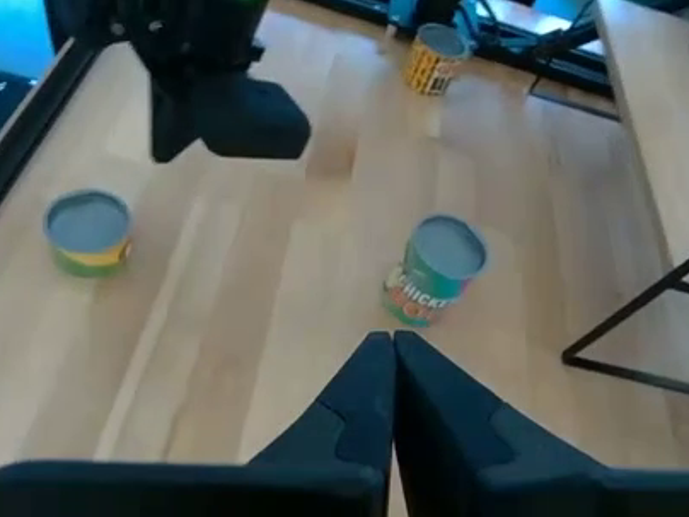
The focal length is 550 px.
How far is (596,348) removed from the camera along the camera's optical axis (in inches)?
21.03

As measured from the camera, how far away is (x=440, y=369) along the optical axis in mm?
86

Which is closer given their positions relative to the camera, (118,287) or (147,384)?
(147,384)

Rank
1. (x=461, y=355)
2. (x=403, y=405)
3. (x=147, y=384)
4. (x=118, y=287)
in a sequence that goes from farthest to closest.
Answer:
(x=461, y=355)
(x=118, y=287)
(x=147, y=384)
(x=403, y=405)

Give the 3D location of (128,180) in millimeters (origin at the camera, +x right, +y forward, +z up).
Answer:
(-198, 501, 72)

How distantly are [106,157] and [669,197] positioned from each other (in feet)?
1.615

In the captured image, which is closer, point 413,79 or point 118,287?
point 118,287

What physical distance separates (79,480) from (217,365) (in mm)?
405

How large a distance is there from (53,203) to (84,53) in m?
0.222

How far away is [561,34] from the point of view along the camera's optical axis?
745mm

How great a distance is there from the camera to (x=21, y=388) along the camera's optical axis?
37.9 cm

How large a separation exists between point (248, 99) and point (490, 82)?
0.538m

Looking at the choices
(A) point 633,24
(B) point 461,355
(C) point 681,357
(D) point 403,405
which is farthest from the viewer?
(A) point 633,24

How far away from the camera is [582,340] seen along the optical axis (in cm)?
48.8

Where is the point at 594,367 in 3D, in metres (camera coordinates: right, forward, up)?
(0.234, 0.519, -0.102)

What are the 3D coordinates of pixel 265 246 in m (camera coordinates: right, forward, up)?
(-0.072, 0.501, 0.011)

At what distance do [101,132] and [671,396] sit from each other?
0.600m

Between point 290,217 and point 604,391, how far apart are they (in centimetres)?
33.2

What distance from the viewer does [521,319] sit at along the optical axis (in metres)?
0.531

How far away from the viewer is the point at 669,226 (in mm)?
431

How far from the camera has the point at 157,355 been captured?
0.418m

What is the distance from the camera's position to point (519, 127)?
705mm
